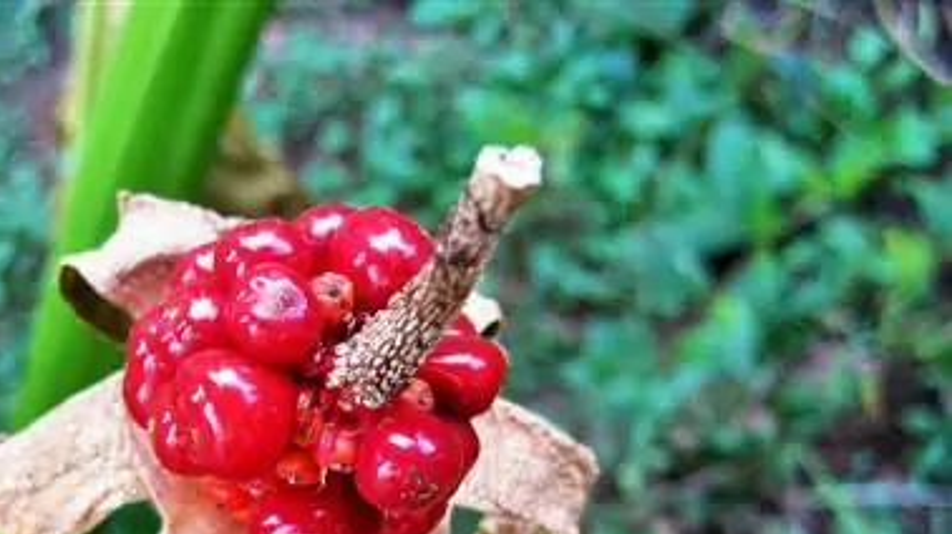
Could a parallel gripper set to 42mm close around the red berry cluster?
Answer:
Yes.
